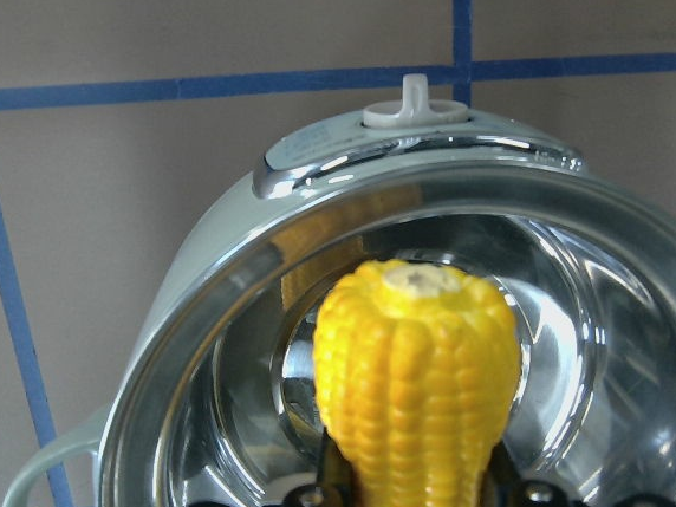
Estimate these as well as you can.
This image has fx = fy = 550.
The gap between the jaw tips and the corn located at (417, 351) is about 54 millimeters.
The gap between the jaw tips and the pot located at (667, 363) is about 128 millimeters.
